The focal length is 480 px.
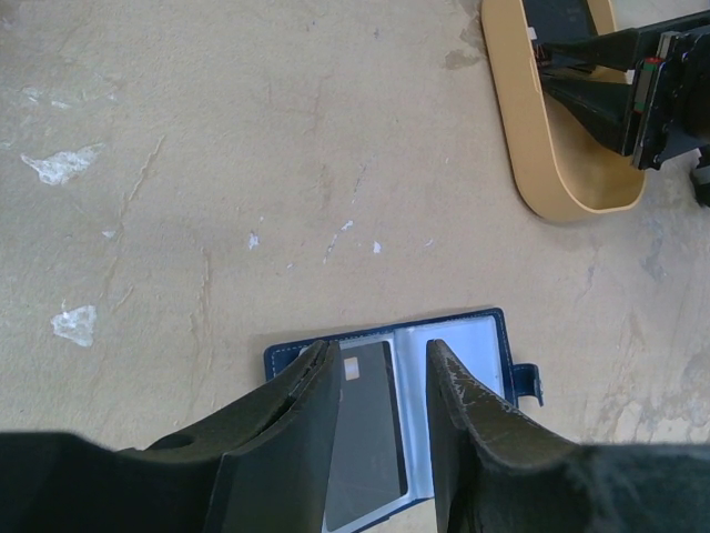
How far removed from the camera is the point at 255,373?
0.800 ft

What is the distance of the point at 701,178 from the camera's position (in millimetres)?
422

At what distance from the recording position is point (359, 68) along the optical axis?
0.960 ft

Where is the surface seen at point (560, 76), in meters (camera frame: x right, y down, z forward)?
(0.146, -0.135, 0.324)

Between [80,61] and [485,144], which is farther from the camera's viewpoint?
[485,144]

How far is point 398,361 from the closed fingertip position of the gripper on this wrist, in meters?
0.12

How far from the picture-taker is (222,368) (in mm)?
238

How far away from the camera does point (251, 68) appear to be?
265mm

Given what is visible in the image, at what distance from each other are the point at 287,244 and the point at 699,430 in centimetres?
39.9

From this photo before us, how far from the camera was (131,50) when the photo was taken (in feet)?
0.79

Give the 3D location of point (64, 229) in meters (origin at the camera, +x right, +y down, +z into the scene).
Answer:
(-0.125, -0.016, 0.220)

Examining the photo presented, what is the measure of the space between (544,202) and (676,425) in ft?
0.79

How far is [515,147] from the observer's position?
320 millimetres

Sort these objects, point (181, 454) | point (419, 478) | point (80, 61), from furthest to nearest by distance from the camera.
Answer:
point (419, 478)
point (80, 61)
point (181, 454)

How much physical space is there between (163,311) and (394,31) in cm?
22.0

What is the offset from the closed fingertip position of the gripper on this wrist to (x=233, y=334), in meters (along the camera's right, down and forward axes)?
(-0.068, 0.007, 0.094)

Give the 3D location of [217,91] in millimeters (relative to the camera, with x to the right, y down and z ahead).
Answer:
(-70, -90, 255)

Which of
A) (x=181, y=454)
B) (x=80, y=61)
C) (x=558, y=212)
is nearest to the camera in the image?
(x=181, y=454)

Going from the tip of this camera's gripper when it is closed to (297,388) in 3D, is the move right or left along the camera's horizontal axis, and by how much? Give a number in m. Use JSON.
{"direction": "left", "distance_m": 0.020}

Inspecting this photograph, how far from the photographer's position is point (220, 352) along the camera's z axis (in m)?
0.24

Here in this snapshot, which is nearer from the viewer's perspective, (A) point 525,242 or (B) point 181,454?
(B) point 181,454

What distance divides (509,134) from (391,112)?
8.9 cm

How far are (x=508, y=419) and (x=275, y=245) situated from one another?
191mm

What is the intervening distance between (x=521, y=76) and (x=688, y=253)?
260mm

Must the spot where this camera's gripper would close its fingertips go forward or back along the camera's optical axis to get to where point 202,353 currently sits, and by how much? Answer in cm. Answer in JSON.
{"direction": "forward", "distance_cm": 8.7}

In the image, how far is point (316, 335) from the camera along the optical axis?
0.850 ft

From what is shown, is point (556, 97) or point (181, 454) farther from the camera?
point (556, 97)
